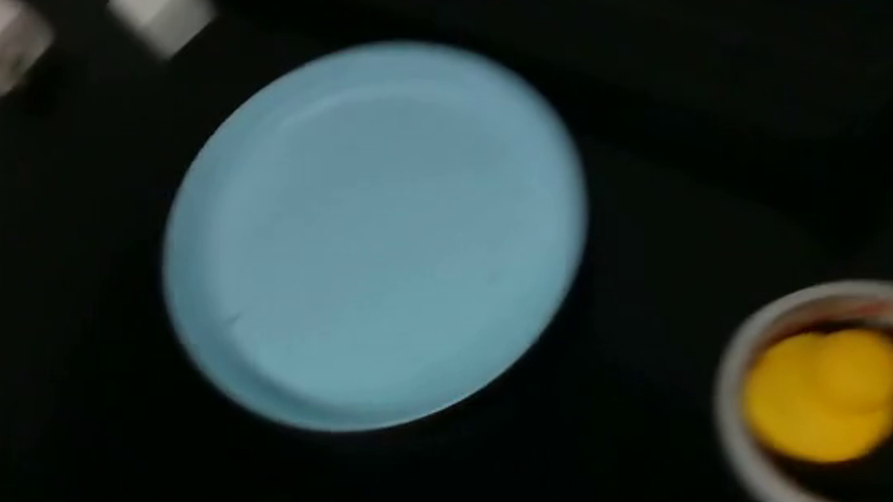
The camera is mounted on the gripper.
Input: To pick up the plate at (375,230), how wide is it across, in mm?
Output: About 192 millimetres, judging by the image.
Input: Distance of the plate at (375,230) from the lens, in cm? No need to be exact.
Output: I'd say 44 centimetres.
